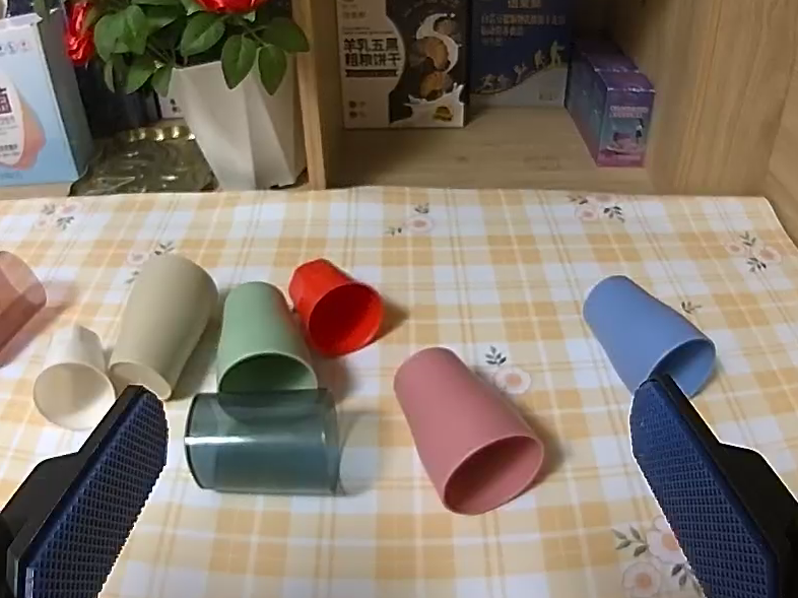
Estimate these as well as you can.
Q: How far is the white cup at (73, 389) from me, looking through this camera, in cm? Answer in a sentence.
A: The white cup at (73, 389) appears at a camera distance of 43.1 cm.
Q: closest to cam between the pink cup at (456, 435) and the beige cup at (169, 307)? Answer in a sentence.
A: Checking the pink cup at (456, 435) against the beige cup at (169, 307), the one with less depth is the pink cup.
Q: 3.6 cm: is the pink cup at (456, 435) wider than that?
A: yes
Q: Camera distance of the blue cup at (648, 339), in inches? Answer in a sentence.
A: The distance from the camera to the blue cup at (648, 339) is 16.9 in.
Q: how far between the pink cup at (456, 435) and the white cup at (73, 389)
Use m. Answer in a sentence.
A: The pink cup at (456, 435) and the white cup at (73, 389) are 0.293 m apart.
